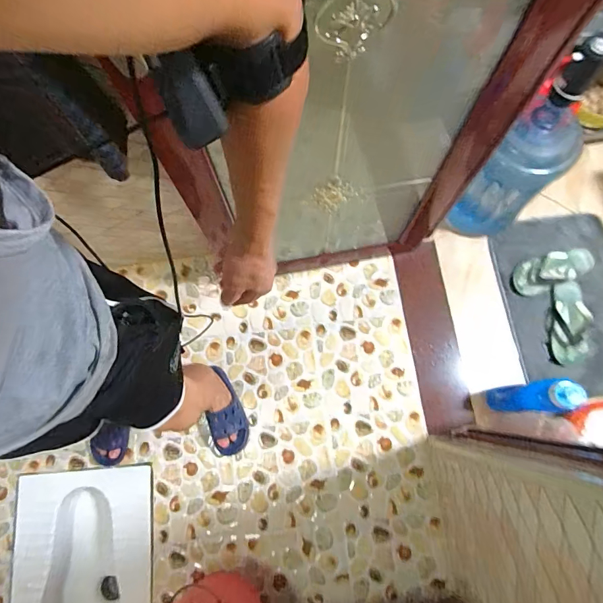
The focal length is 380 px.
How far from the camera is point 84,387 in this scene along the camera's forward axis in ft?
1.46

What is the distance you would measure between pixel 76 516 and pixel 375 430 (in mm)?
953

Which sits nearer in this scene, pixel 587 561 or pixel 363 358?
pixel 587 561

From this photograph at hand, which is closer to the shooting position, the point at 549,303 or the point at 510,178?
the point at 510,178

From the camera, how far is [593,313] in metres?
1.25

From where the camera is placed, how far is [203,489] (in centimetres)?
113.0

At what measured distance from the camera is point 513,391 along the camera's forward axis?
1.07 metres

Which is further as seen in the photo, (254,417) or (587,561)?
(254,417)

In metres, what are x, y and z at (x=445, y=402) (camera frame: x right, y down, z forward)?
(0.446, 0.316, 1.201)

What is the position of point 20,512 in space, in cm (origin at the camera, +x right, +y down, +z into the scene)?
(-84.4, 63.3, 110.4)

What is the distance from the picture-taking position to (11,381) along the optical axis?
0.35 meters

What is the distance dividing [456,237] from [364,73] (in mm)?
736

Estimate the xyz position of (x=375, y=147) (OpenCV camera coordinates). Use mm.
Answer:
(312, -650, 1674)

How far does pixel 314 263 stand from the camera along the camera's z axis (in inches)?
49.96

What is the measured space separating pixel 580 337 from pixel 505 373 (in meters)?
0.24

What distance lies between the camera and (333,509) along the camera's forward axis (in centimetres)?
113.2

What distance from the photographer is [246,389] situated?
1216 mm

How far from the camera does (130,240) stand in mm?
1144

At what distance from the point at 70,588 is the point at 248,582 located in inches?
23.79

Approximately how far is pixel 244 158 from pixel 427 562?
1.24 metres

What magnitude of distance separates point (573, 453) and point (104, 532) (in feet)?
4.14
